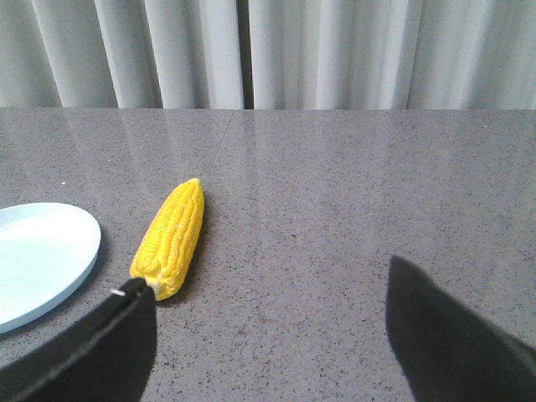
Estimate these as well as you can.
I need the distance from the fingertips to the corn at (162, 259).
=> About 26.0 cm.
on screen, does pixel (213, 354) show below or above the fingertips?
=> Below.
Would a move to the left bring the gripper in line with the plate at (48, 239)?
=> Yes.
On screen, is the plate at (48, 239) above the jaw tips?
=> Yes.
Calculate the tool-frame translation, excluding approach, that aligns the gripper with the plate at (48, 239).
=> 24.0 cm left, 13.6 cm down.
